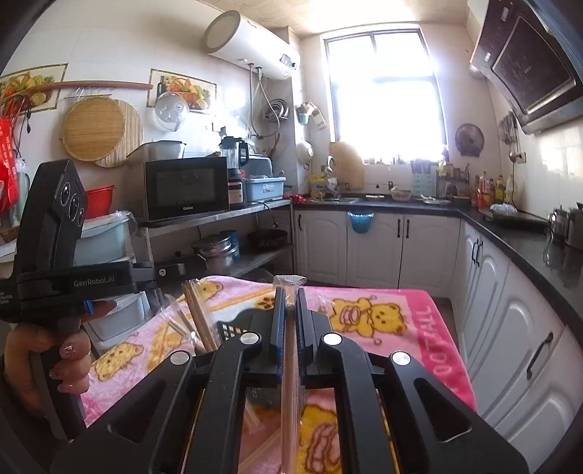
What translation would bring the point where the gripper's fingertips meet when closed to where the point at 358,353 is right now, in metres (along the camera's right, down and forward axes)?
(0.023, 0.003, -0.061)

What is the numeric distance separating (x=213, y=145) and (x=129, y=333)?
4.362 feet

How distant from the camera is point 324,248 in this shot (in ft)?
5.610

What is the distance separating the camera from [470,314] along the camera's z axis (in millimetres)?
786

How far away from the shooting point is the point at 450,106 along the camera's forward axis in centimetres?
133.3

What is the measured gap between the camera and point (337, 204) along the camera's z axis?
5.141 feet

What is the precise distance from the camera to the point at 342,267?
5.496ft

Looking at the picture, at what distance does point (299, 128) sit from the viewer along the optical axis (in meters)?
1.923

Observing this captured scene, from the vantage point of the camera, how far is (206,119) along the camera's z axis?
4.496 feet

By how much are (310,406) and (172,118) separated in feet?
4.879

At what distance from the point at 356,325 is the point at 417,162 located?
5.725 feet

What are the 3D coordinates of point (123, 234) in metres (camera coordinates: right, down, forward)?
(-0.671, -0.020, 0.725)

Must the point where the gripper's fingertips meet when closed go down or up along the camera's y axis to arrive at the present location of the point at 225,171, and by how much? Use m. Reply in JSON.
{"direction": "up", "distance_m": 0.352}

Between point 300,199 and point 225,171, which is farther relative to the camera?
point 300,199

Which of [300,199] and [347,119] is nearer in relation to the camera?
[300,199]

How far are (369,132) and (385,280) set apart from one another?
4.576 ft

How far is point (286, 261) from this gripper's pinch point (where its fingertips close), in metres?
1.743

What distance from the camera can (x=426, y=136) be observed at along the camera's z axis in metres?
1.619

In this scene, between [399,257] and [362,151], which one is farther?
[362,151]

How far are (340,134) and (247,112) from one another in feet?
3.128

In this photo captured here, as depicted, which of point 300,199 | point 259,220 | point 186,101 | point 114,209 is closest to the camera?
point 114,209

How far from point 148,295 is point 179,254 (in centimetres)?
35.4

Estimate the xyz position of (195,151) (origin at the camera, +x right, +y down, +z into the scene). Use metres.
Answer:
(-0.634, -0.599, 1.341)

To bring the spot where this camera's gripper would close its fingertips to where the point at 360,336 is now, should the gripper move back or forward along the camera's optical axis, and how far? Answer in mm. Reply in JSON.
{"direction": "forward", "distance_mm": 335}

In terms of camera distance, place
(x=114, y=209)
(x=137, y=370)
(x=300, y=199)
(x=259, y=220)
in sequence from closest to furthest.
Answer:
(x=137, y=370)
(x=114, y=209)
(x=300, y=199)
(x=259, y=220)

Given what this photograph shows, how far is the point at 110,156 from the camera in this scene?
821 millimetres

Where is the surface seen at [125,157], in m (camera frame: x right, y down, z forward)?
(-0.878, -0.443, 0.904)
